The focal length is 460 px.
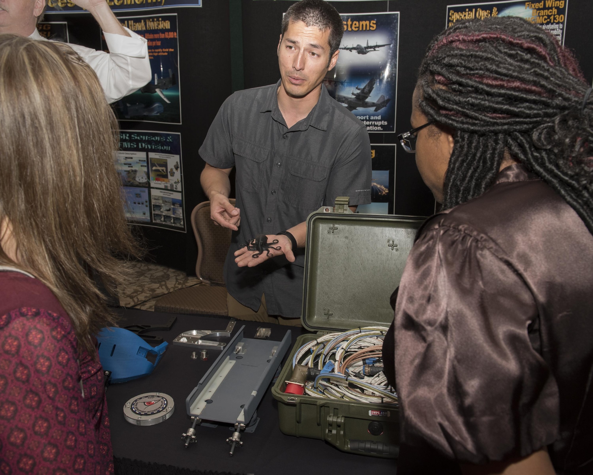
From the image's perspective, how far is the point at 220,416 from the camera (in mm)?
1327

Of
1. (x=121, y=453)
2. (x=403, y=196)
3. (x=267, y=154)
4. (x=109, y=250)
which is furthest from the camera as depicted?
(x=403, y=196)

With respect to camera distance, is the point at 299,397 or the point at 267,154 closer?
the point at 299,397

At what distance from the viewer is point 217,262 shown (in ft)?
10.5

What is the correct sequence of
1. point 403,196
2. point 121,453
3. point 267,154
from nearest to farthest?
point 121,453
point 267,154
point 403,196

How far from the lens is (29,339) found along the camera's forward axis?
2.38 ft

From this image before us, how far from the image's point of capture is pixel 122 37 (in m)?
2.43

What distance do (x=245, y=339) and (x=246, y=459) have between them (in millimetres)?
587

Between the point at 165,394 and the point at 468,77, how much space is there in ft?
4.14

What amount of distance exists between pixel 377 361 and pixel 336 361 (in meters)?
0.15

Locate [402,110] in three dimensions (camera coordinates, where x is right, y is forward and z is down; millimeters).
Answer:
(733, 3205, -877)

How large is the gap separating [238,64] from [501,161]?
2927 mm

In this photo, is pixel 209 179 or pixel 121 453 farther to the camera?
pixel 209 179

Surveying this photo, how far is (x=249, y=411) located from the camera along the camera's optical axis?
132 centimetres

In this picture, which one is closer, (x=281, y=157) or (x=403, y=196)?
(x=281, y=157)

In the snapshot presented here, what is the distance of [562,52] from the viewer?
3.14ft

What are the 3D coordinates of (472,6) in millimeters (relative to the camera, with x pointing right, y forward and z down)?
(1102, 2893, -1441)

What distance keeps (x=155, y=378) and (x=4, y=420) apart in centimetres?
91

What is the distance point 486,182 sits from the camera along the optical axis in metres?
0.94

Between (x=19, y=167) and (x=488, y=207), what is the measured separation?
82 centimetres

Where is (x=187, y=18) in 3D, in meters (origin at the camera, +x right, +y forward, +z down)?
(-0.86, 3.63, -1.72)

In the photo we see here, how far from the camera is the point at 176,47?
3734 millimetres

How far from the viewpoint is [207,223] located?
3.10 metres
